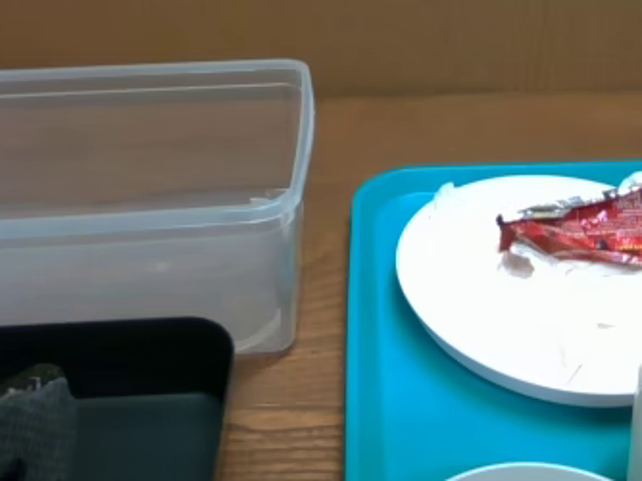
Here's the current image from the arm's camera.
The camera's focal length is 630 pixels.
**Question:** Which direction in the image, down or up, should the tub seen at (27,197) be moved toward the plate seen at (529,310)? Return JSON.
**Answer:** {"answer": "down"}

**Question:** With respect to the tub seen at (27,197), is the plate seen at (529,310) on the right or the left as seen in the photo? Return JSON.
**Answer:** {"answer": "right"}

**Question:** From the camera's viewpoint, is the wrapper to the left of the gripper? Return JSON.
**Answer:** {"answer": false}

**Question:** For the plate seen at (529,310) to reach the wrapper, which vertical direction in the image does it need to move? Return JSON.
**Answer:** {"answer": "up"}

